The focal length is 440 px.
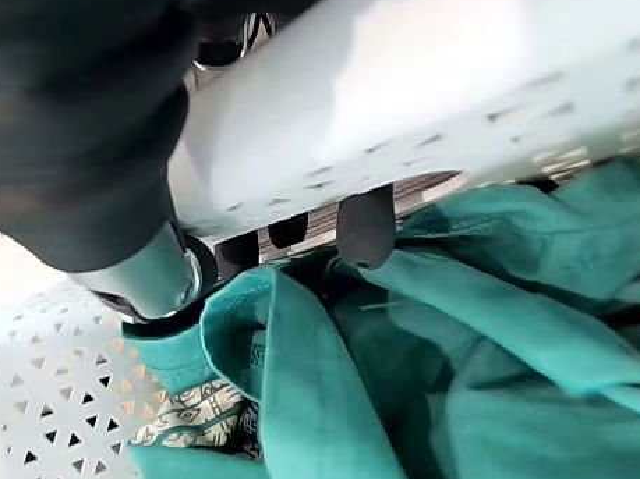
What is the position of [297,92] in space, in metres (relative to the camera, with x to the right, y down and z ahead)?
(-0.004, -0.024, 0.073)

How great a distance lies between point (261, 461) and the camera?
132 millimetres

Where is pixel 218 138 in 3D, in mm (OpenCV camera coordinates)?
(-20, -20, 83)

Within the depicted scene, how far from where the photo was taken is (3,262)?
0.448 feet

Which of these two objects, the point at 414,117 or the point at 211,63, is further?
the point at 211,63

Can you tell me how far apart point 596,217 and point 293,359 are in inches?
3.75

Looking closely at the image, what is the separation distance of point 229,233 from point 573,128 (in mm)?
77

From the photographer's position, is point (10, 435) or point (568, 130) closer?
point (568, 130)

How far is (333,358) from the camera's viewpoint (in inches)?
4.72

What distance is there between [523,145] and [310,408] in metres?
0.078

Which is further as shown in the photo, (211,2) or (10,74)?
(211,2)

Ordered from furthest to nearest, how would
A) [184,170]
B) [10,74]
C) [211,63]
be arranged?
[211,63], [184,170], [10,74]

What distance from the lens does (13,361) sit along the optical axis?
0.534 ft

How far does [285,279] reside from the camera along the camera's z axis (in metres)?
0.129

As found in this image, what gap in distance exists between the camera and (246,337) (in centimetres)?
14.7

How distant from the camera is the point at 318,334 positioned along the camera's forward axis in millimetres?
122

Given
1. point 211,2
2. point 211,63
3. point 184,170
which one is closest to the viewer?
point 211,2

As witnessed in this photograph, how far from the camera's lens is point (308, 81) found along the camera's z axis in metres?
0.072

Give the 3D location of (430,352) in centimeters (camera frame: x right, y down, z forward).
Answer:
(3.3, 3.5, 14.3)

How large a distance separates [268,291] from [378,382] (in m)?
0.043

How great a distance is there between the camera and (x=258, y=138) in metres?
0.080

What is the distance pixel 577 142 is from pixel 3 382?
0.205 meters
